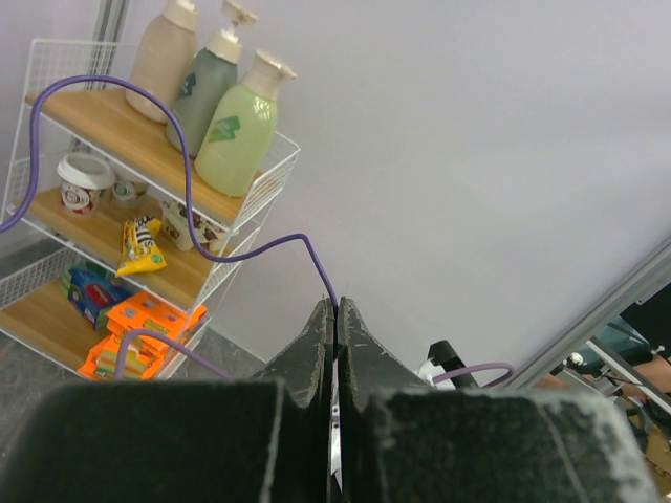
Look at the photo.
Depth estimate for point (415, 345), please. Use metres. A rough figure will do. About 0.87 metres from the camera.
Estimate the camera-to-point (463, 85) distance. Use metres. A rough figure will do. The depth is 0.65 metres.
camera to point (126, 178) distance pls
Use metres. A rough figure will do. Depth: 0.64 metres.
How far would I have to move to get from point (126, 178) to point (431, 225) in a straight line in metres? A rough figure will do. roughly 0.52 metres
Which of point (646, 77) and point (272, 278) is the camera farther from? Point (272, 278) is deeper.
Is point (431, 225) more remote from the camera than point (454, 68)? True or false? True.
